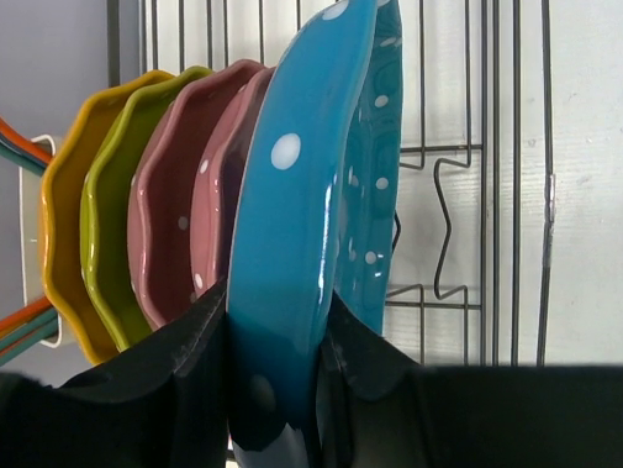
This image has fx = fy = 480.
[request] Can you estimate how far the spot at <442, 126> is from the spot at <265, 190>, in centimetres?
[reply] The direct distance between the spot at <265, 190> and the spot at <442, 126> works out to 27.7 cm.
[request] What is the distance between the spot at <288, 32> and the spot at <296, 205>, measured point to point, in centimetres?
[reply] As the crow flies, the spot at <288, 32> to the spot at <296, 205> is 32.3 cm.
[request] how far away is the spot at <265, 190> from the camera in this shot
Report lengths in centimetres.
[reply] From the viewpoint of this photo, the spot at <265, 190> is 10.4 cm away.
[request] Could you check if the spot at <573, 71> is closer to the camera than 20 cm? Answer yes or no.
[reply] no
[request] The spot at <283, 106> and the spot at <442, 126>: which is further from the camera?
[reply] Of the spot at <283, 106> and the spot at <442, 126>, the more remote from the camera is the spot at <442, 126>.
